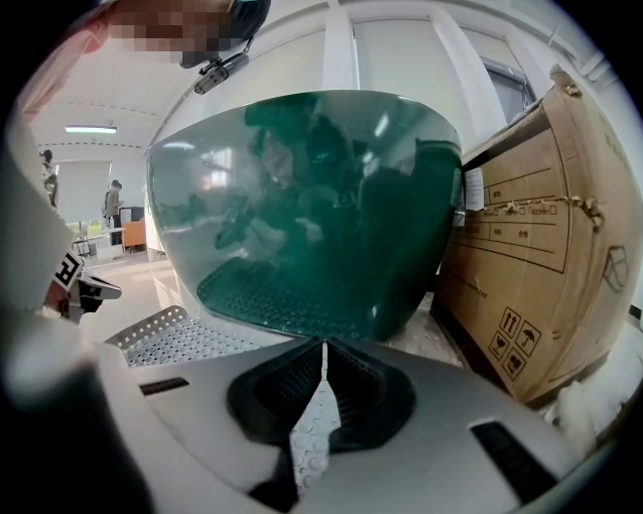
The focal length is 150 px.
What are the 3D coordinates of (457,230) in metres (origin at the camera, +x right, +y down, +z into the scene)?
(0.408, -0.083, 0.366)

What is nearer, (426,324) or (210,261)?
(210,261)

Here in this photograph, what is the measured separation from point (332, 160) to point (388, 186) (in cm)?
10.0

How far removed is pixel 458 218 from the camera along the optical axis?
34.6 cm

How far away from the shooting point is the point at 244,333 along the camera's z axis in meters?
0.381

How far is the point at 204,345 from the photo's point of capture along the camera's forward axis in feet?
1.006

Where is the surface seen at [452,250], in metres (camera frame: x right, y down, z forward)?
(0.415, -0.023, 0.397)

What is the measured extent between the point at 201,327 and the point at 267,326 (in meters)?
0.222

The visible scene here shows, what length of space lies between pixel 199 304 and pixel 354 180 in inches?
26.89

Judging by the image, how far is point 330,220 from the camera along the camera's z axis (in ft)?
0.860

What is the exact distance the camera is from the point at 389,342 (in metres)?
0.366

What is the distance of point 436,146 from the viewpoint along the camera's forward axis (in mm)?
191

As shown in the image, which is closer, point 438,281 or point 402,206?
point 402,206

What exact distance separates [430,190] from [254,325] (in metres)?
0.538

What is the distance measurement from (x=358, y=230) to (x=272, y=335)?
0.352 m

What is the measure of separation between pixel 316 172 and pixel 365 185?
0.269ft

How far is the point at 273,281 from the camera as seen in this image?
0.336 m

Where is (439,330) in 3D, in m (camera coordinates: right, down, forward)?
(0.384, 0.236, 0.390)

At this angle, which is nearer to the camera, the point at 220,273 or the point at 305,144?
the point at 305,144

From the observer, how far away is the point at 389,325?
0.347 m

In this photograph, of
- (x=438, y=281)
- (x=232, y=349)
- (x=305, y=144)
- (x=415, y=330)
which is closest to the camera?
(x=305, y=144)

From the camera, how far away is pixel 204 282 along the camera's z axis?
403 millimetres

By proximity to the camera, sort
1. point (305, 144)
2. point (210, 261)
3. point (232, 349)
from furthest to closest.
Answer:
point (210, 261)
point (232, 349)
point (305, 144)
